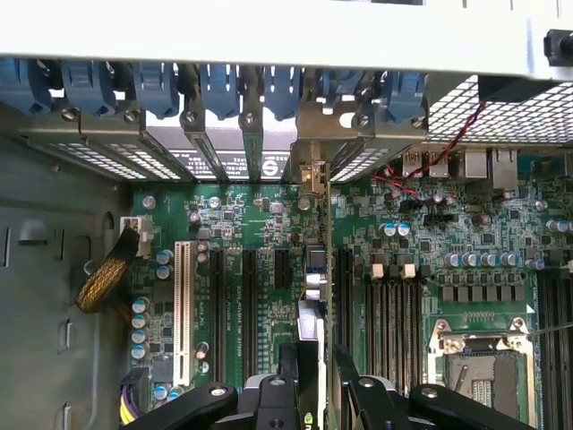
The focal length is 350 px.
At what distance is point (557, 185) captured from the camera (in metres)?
0.25

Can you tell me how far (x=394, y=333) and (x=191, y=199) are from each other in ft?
0.53

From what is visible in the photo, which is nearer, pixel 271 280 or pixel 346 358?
pixel 346 358

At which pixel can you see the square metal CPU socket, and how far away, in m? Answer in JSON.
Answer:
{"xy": [480, 367], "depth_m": 0.235}

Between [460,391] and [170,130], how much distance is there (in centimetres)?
24.1

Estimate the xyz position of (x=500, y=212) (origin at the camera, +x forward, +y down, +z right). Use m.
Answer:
(0.246, -0.005, 0.151)

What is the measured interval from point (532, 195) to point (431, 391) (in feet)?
0.71

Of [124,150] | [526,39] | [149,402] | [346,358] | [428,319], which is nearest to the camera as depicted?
[526,39]

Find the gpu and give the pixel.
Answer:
(313, 292)

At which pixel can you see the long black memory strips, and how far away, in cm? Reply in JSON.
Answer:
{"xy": [559, 340], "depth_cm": 24.1}

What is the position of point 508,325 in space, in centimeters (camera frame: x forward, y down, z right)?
(24.1, 7.4, 15.4)

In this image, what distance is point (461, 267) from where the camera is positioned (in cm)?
24.0

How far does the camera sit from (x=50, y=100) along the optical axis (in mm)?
113

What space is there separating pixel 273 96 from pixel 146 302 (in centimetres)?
16.2

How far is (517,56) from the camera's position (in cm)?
8.8

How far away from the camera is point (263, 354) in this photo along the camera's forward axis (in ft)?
0.74

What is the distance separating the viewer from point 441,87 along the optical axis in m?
0.12

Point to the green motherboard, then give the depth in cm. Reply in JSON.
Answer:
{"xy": [402, 224], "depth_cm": 23.0}

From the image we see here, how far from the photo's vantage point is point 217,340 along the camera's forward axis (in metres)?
0.22

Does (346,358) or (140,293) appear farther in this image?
(140,293)

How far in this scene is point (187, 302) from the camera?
0.21m
